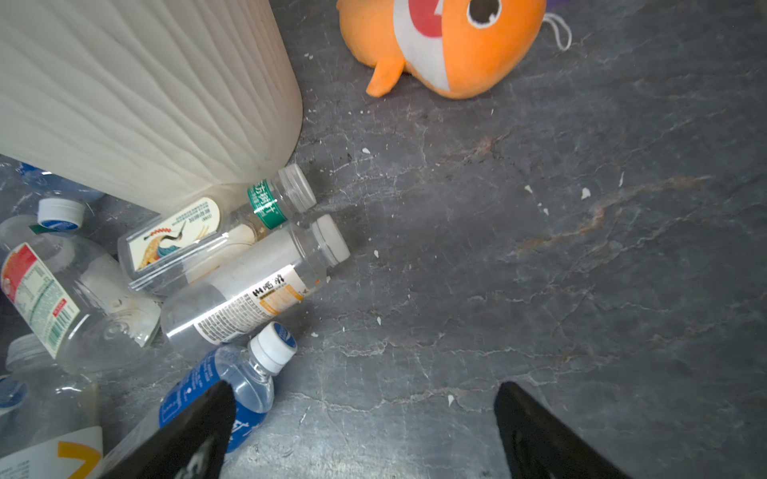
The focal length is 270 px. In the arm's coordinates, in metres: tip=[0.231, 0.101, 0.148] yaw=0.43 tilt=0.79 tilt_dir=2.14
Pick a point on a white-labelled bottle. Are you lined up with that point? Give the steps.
White-labelled bottle: at (235, 300)
Where the gripper would land if lowered straight down: (387, 357)
Error right in the picture: about -0.107 m
Error up in the picture: about 0.042 m
Picture right, in the arm's axes = (cos(yaw), sin(yaw)) = (cos(0.43), sin(0.43)) = (0.909, 0.417)
Picture up, in the arm's axes = (-sin(yaw), cos(yaw)) = (-0.417, 0.909)
Move = error right * picture right + error up * picture up = -0.107 * (0.909, 0.417) + 0.042 * (-0.417, 0.909) = (-0.115, -0.006) m
Goal = tip + move = (0.231, 0.101) + (-0.115, -0.006) = (0.116, 0.095) m
Distance to move = sqrt((-0.115)^2 + (-0.006)^2) = 0.115 m
Lined up (within 0.02 m)? 0.115 >= 0.02, so no
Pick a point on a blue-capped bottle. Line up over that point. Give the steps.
Blue-capped bottle: at (243, 366)
Where the gripper would land if lowered straight down: (387, 357)
Error right in the picture: about -0.100 m
Error up in the picture: about -0.002 m
Picture right, in the arm's axes = (cos(yaw), sin(yaw)) = (cos(0.43), sin(0.43)) = (0.909, 0.417)
Picture up, in the arm's axes = (-sin(yaw), cos(yaw)) = (-0.417, 0.909)
Move = error right * picture right + error up * picture up = -0.100 * (0.909, 0.417) + (-0.002) * (-0.417, 0.909) = (-0.090, -0.044) m
Goal = tip + move = (0.231, 0.101) + (-0.090, -0.044) = (0.141, 0.057) m
Distance to move = sqrt((-0.090)^2 + (-0.044)^2) = 0.100 m
Already lined up (within 0.02 m)? 0.100 >= 0.02, so no
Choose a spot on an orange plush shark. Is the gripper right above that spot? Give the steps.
Orange plush shark: at (459, 44)
Where the gripper would land if lowered straight down: (387, 357)
Error right in the picture: about 0.070 m
Error up in the picture: about 0.221 m
Picture right, in the arm's axes = (cos(yaw), sin(yaw)) = (cos(0.43), sin(0.43)) = (0.909, 0.417)
Picture up, in the arm's axes = (-sin(yaw), cos(yaw)) = (-0.417, 0.909)
Move = error right * picture right + error up * picture up = 0.070 * (0.909, 0.417) + 0.221 * (-0.417, 0.909) = (-0.029, 0.230) m
Goal = tip + move = (0.231, 0.101) + (-0.029, 0.230) = (0.202, 0.331) m
Distance to move = sqrt((-0.029)^2 + 0.230^2) = 0.232 m
Lined up (within 0.02 m)? 0.232 >= 0.02, so no
